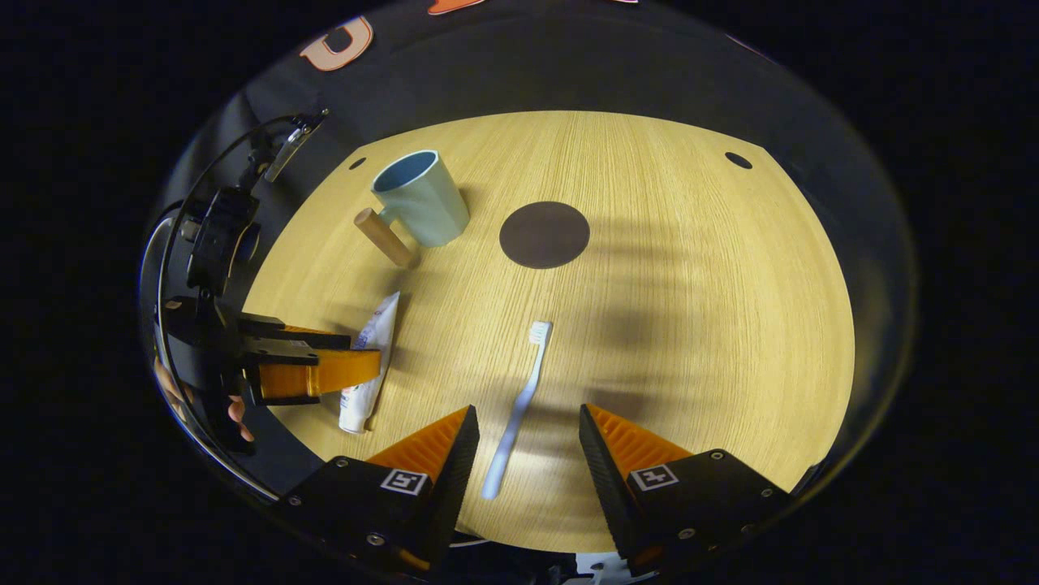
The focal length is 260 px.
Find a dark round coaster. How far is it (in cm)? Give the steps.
Position in the image: (546, 230)
Endpoints: (499, 235), (589, 235)
Span in pixels = 589 - 499 = 90 px
Physical span ≈ 8.8 cm
Distance from the camera = focal length · physical span / span in pixels = 260 · 8.8 / 90 = 25.4 cm
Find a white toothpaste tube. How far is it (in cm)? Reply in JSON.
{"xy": [359, 396], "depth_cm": 18.6}
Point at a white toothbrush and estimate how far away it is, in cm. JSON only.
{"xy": [539, 330], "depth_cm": 20.4}
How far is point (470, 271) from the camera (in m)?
0.244
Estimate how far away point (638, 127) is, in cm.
33.2
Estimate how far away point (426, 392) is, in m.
0.201
